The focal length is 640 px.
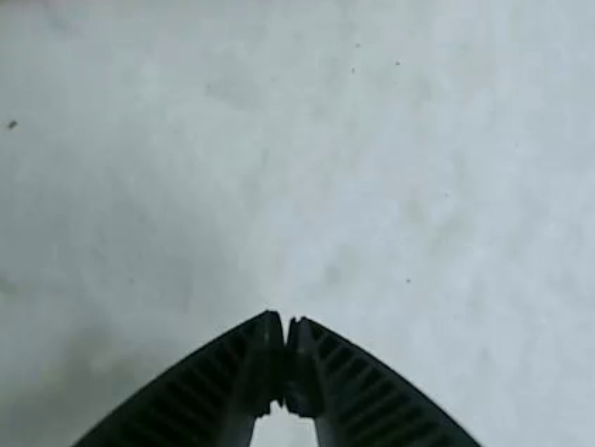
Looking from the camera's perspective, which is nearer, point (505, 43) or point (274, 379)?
point (274, 379)

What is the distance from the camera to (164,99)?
0.155m

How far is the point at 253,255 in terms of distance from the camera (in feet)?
0.509

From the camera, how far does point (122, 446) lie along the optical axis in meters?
0.094

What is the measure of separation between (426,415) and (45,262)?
8.8 centimetres

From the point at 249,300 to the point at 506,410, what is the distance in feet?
0.257

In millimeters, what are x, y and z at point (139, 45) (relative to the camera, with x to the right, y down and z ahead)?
(-37, -42, 155)

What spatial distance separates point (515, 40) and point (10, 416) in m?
0.168

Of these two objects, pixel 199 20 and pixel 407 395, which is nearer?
pixel 407 395

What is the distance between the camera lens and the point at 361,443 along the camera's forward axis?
9.5cm

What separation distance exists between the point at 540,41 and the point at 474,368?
10.3 cm

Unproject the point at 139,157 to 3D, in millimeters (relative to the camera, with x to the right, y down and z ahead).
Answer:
(-37, -15, 151)

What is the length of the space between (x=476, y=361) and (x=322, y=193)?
62 mm

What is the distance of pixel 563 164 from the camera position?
19.1 cm

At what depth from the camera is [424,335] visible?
167 mm

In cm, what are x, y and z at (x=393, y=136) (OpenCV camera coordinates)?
(2.6, -2.4, 17.3)

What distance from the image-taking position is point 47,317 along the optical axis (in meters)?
0.139

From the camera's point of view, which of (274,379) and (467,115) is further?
(467,115)

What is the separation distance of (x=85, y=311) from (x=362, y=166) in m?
0.077

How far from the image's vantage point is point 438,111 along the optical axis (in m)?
0.180

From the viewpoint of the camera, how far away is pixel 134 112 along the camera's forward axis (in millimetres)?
152
